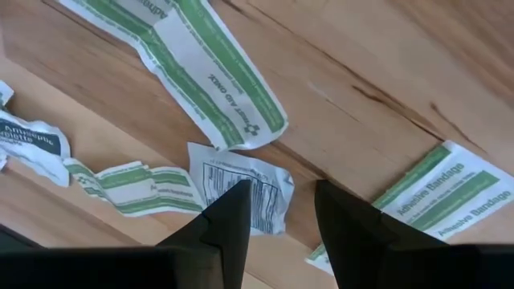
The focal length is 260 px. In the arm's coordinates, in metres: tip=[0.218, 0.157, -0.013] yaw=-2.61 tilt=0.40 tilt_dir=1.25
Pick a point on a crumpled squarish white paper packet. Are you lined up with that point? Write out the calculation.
Crumpled squarish white paper packet: at (269, 189)
Spot straight below the gripper: (288, 190)
Error right in the image ≈ -0.007 m
Error up in the image ≈ 0.000 m
Image right, in the arm's axes = (cos(yaw), sin(yaw)) = (cos(-2.61), sin(-2.61)) = (-0.862, -0.507)
Image up, in the arm's axes = (-sin(yaw), cos(yaw)) = (0.507, -0.862)
Move = error right × image right + error up × image up = -0.007 × (-0.862, -0.507) + 0.000 × (0.507, -0.862) = (0.006, 0.004) m
Goal = tip + move = (0.218, 0.157) + (0.006, 0.004) = (0.224, 0.161) m
Length of the move = √(0.006² + 0.004²) = 0.007 m
Lined up (within 0.02 m)? 0.007 < 0.02, so yes
